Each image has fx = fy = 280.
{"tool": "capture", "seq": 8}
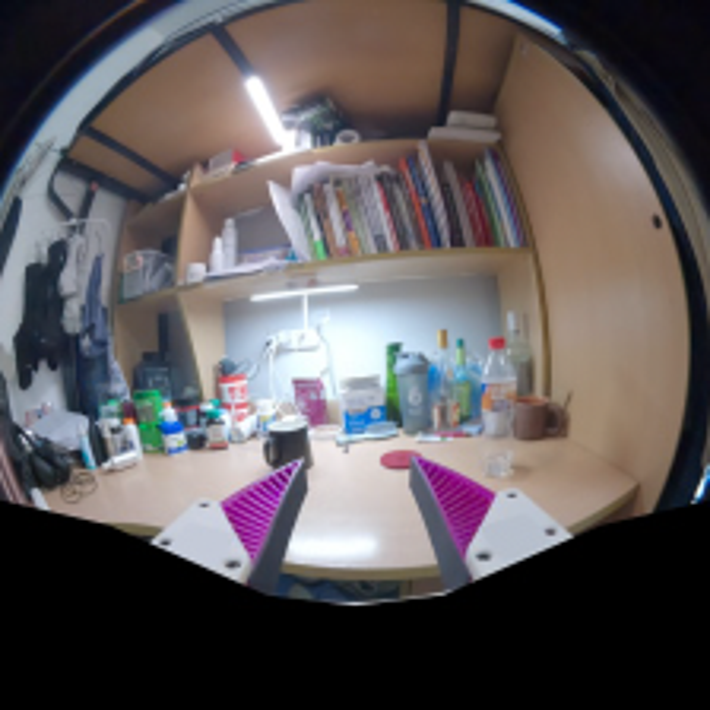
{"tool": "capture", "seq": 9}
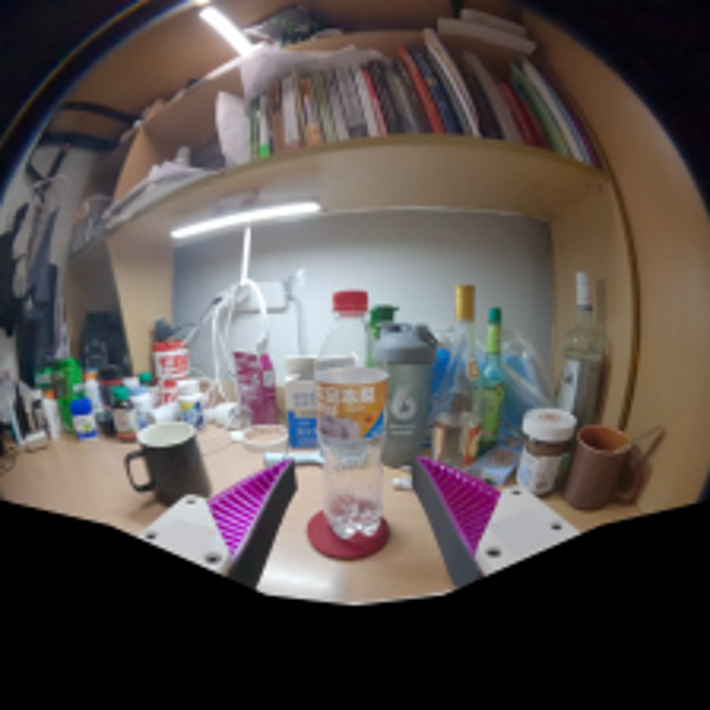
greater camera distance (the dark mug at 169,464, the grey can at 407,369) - The grey can.
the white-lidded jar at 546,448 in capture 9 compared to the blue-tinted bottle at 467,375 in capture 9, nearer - The white-lidded jar.
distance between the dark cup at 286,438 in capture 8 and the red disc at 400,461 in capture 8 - 25 centimetres.
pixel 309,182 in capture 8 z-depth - 66 centimetres.
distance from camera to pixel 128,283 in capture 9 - 50 centimetres.
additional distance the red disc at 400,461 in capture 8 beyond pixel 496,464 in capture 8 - 13 centimetres.
